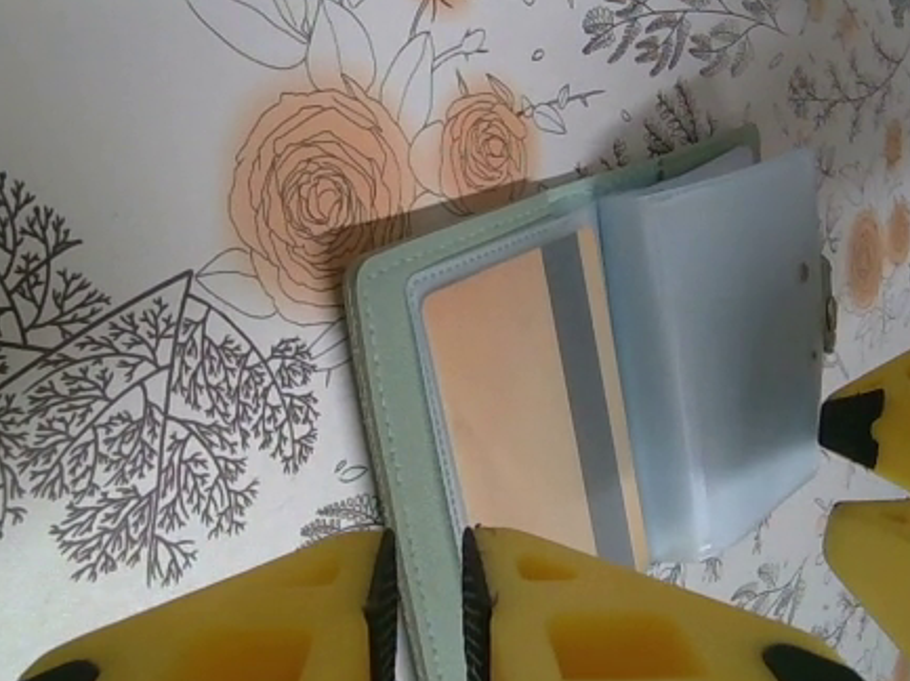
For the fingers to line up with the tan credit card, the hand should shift 2 centimeters right.
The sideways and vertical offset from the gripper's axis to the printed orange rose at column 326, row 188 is 2 centimeters left and 2 centimeters up.
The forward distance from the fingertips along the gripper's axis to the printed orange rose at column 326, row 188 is 7 centimeters.
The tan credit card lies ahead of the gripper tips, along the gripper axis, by 7 centimeters.
